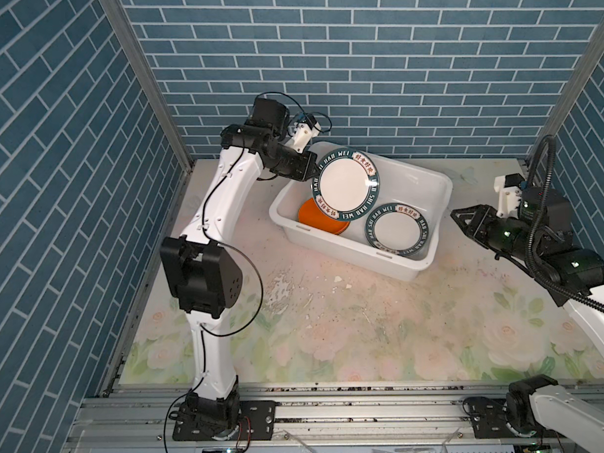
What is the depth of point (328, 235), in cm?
88.6
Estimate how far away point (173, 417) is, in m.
0.739
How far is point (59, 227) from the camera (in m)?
0.708
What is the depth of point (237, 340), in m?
0.860
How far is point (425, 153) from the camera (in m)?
1.272
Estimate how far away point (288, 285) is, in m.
0.946
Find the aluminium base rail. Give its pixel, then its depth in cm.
(310, 416), 76.5 cm
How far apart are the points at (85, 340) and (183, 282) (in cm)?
43.8
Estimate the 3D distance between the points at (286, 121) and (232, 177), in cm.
22.8
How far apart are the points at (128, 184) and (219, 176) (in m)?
0.514
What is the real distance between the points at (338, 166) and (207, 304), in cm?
44.8
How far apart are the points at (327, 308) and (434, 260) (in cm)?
29.3
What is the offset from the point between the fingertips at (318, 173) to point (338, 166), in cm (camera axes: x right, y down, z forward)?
4.7, -1.6, 1.2
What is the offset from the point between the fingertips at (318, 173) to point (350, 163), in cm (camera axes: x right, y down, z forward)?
7.6, -2.5, 3.5
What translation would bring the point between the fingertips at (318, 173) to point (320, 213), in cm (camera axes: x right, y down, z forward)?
0.4, 9.6, -0.1
